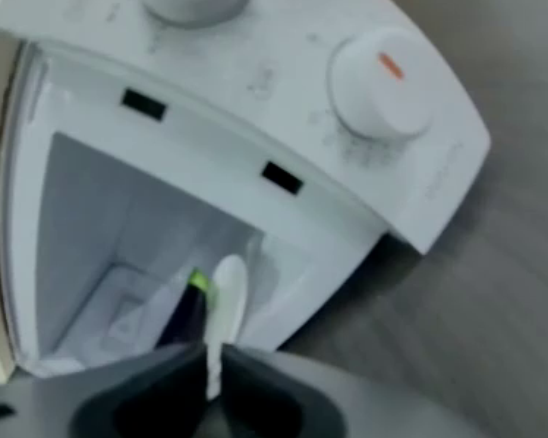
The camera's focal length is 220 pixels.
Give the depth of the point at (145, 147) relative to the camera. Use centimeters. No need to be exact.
9cm
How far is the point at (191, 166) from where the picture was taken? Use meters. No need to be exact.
0.10m
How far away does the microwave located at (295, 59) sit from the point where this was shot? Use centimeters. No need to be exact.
7cm
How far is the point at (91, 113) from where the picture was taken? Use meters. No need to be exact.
0.08m
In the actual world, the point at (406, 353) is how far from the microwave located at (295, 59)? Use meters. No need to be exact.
0.15m
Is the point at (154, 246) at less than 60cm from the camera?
yes
